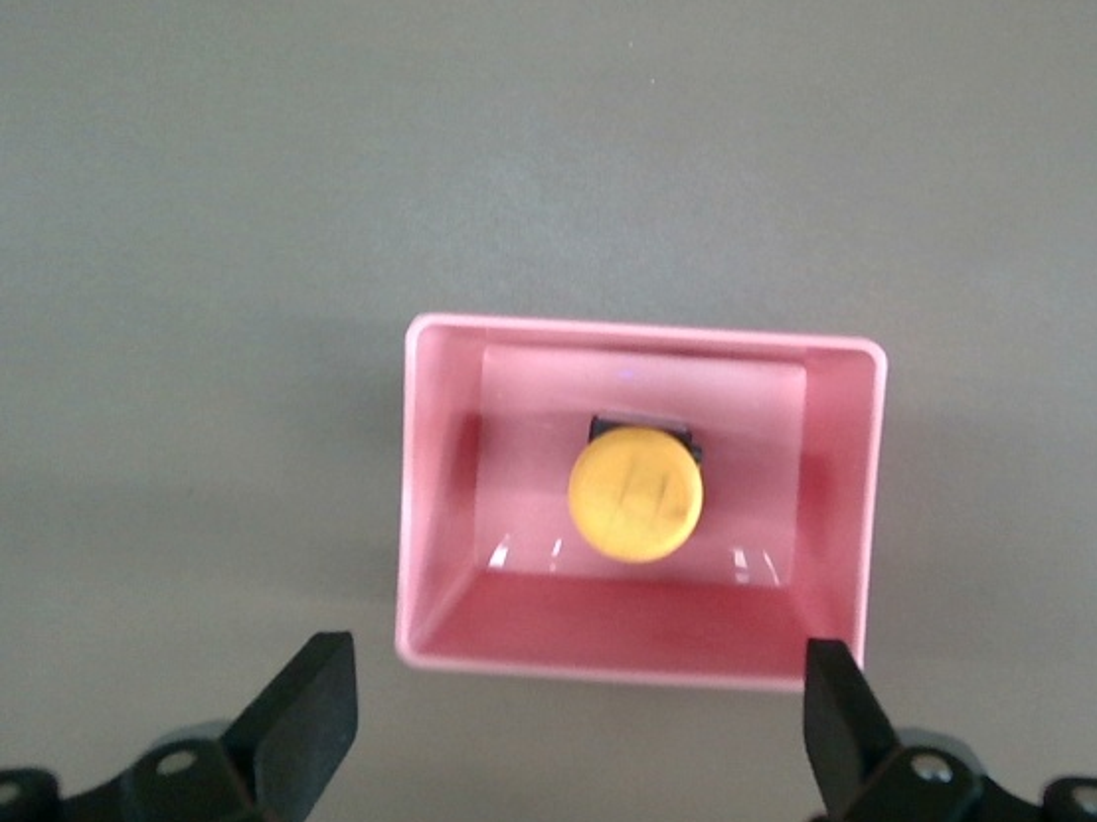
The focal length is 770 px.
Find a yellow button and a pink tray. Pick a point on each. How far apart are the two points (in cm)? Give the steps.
Yellow button: pixel (635, 493), depth ≈ 22.3 cm
Pink tray: pixel (506, 591), depth ≈ 28.7 cm
Offset across the image ≈ 6.7 cm
Depth offset = 28.7 − 22.3 = 6.4 cm
Straight-line distance = √(offset across the image² + depth offset²) = √(6.7² + 6.4²) = 9.3 cm
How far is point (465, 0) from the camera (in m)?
0.293
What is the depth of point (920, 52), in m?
0.294
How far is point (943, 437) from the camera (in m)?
0.302
